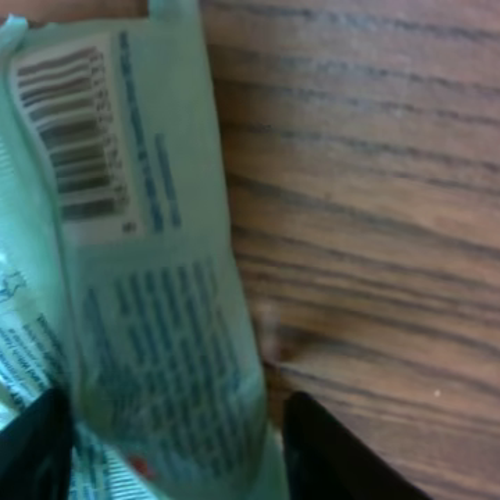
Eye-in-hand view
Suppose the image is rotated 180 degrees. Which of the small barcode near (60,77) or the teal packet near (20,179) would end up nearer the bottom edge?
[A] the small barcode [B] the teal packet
A
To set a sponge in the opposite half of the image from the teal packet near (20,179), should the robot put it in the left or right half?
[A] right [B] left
A
